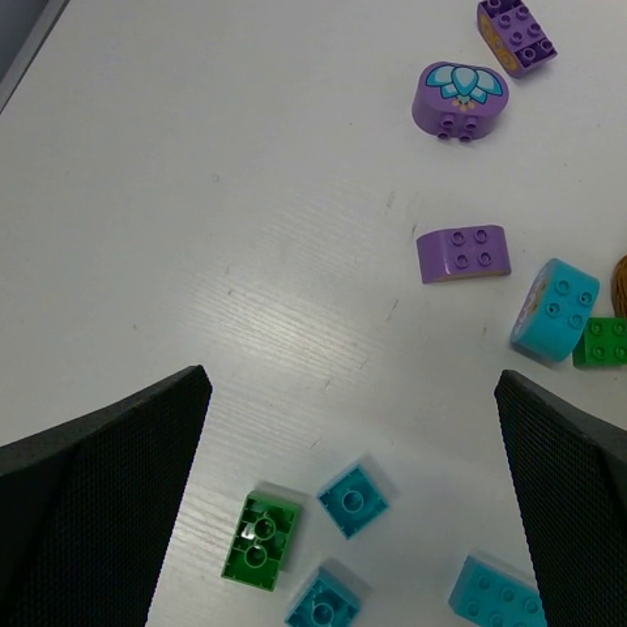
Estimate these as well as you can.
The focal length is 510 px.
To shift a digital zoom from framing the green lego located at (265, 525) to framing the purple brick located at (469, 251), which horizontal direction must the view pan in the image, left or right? Right
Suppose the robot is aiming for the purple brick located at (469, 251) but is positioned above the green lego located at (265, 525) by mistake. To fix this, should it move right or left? Right
